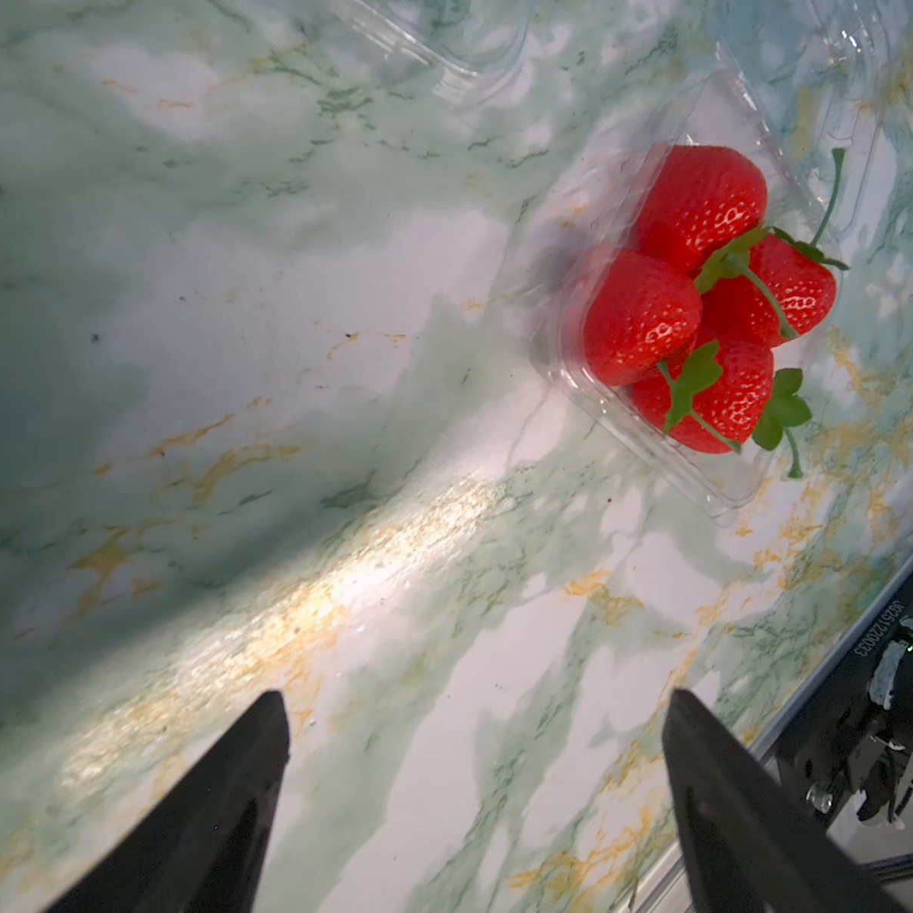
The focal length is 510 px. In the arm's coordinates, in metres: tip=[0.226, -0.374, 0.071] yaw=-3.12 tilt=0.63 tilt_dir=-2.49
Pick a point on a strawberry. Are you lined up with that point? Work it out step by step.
Strawberry: pixel (642, 318)
Where the gripper would land if lowered vertically: (363, 601)
Gap right in the picture ≈ 0.075 m
Gap up in the picture ≈ 0.073 m
Picture right, in the arm's axes = (cos(yaw), sin(yaw)) = (cos(-3.12), sin(-3.12)) = (-1.000, -0.022)
Picture up, in the arm's axes = (-sin(yaw), cos(yaw)) = (0.022, -1.000)
Move = gap right × picture right + gap up × picture up = 0.075 × (-1.000, -0.022) + 0.073 × (0.022, -1.000) = (-0.073, -0.075) m
Target = tip + move = (0.226, -0.374) + (-0.073, -0.075) = (0.153, -0.449) m
Distance to move = √((-0.073)² + (-0.075)²) = 0.105 m
Lined up (within 0.02 m)? 0.105 ≥ 0.02, so no
